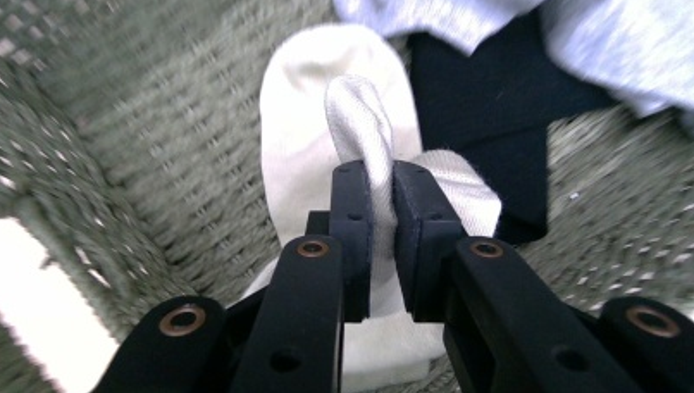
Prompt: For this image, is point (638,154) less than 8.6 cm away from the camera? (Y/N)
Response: N

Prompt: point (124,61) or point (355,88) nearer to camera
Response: point (355,88)

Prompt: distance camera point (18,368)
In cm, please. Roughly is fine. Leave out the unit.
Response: 20

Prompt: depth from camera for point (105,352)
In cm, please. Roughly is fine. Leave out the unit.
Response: 20

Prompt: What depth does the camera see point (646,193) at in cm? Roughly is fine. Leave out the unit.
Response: 19

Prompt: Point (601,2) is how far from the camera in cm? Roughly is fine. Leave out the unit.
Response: 16

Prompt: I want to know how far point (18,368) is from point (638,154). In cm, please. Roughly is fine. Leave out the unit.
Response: 34

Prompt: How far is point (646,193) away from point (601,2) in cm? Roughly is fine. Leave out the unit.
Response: 10

